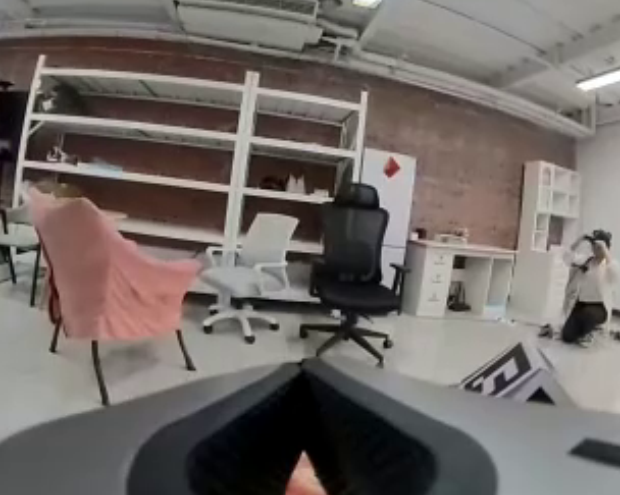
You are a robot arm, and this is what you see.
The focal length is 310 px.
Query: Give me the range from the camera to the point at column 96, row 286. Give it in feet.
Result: 3.4ft
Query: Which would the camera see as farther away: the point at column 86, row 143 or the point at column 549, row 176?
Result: the point at column 549, row 176
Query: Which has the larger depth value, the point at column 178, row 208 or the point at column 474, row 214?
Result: the point at column 474, row 214
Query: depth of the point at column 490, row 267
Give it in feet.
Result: 10.3ft
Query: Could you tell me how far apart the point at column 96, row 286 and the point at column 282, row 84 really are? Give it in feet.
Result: 8.7ft
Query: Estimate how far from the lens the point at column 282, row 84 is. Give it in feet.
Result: 9.4ft
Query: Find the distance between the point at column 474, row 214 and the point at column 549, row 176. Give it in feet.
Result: 4.1ft
